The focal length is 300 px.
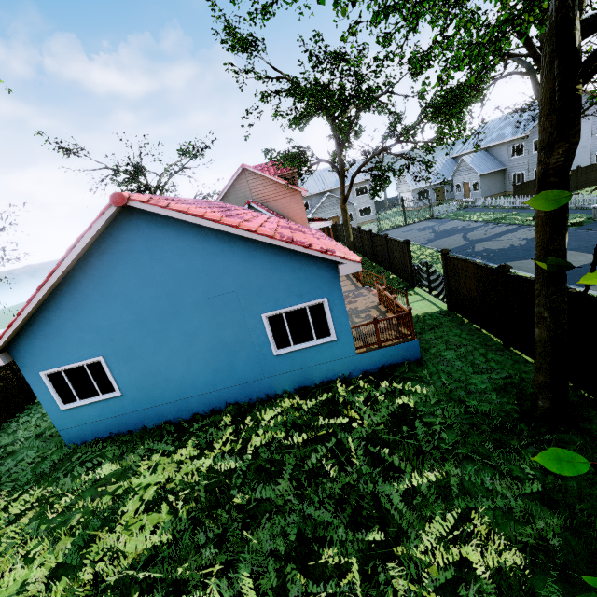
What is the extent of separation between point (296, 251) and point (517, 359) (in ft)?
23.2

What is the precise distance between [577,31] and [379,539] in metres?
7.76

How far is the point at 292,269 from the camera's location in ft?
28.0

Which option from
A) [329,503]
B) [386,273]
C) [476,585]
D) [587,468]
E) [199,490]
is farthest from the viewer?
[386,273]

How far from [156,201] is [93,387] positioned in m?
6.21

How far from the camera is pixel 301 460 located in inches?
293

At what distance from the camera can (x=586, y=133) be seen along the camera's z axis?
1276 inches

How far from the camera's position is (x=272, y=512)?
19.5 ft

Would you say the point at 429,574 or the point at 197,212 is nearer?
the point at 429,574

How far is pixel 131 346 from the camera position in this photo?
9000 mm

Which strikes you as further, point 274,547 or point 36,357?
point 36,357

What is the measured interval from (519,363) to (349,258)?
220 inches

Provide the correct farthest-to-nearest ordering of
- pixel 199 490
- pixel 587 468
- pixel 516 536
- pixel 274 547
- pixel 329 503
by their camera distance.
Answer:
pixel 199 490, pixel 329 503, pixel 274 547, pixel 516 536, pixel 587 468

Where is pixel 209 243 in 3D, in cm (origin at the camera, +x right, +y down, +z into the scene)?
(-246, -150, 823)

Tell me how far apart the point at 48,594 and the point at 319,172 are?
49.3 meters

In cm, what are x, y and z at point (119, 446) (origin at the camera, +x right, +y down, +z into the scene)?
(-562, 465, 938)

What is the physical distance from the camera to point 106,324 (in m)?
8.75

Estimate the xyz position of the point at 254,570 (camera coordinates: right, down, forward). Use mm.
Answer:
(-728, 4466, 4902)

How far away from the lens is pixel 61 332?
28.7 ft

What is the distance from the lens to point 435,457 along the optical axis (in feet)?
21.7

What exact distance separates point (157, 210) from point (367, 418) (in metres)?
7.58

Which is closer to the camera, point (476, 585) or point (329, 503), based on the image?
point (476, 585)

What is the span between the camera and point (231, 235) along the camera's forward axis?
819cm
